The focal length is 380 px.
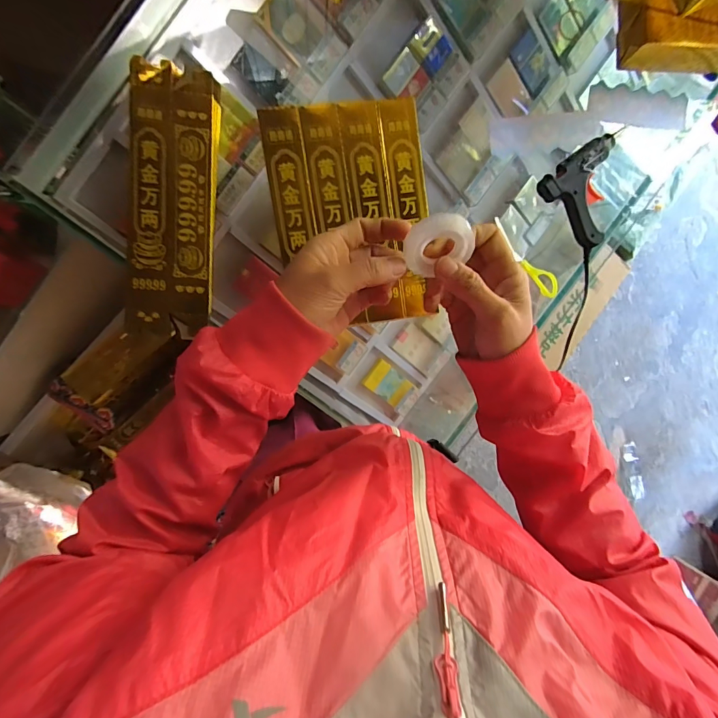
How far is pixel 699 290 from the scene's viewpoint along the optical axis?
1.41m

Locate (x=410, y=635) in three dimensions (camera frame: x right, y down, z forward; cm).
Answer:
(2.6, 13.9, 18.4)

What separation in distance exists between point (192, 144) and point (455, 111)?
0.39 m

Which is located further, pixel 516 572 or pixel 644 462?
pixel 644 462

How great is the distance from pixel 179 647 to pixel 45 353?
85.2 centimetres

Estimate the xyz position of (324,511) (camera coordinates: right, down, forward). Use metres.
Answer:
(-0.021, 0.097, 0.236)

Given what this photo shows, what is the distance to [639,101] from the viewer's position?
50.0 centimetres

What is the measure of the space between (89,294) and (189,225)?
19.91 inches

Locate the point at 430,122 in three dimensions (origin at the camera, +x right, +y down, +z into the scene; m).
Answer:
(0.104, -0.340, 0.571)

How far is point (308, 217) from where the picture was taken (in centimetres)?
42.7

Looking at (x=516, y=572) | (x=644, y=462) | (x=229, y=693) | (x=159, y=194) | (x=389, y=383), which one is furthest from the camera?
(x=644, y=462)

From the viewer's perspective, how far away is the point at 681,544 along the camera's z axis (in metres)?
1.49

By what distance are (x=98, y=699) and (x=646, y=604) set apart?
345 millimetres

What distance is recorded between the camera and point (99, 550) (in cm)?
26.2

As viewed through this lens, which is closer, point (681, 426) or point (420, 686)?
point (420, 686)

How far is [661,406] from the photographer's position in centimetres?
144.9

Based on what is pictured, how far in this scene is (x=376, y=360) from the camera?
66.5 centimetres

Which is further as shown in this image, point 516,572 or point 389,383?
point 389,383

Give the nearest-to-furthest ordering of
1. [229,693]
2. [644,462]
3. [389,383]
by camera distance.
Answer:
1. [229,693]
2. [389,383]
3. [644,462]

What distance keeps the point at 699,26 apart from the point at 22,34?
2.05 m

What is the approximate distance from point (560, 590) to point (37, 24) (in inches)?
87.94

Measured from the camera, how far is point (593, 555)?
30.7 centimetres

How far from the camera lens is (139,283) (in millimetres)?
420
